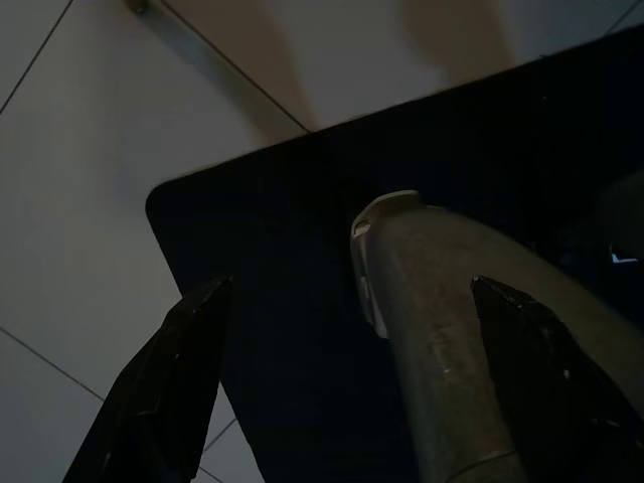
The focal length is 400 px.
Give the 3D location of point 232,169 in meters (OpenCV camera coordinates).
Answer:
(-0.130, -0.107, 0.577)

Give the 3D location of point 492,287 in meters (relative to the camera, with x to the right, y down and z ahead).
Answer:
(0.044, 0.011, 0.102)

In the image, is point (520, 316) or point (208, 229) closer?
point (520, 316)

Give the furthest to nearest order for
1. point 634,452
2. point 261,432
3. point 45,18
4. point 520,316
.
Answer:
point 261,432, point 45,18, point 520,316, point 634,452

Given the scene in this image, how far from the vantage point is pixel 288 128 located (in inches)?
22.12

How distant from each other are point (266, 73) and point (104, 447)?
1.813ft

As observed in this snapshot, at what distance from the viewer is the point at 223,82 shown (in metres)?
0.54

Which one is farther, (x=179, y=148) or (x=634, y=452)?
(x=179, y=148)

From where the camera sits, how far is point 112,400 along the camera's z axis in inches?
2.70

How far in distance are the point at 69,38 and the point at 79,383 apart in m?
0.53

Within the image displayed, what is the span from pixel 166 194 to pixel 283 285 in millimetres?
222

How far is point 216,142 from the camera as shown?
559 millimetres

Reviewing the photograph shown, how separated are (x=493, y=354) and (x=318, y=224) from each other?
19.85 inches

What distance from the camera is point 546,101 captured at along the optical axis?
589 mm

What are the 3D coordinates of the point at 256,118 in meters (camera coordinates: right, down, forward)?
(-0.092, -0.176, 0.554)

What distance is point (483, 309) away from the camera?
108 millimetres

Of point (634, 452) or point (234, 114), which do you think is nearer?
point (634, 452)

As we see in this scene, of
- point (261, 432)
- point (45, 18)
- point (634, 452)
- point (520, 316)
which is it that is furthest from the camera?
point (261, 432)

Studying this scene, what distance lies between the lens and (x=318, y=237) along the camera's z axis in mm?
606

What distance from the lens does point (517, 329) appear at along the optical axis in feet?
0.29

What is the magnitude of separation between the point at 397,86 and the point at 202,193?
0.32m

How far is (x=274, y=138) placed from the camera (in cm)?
56.5
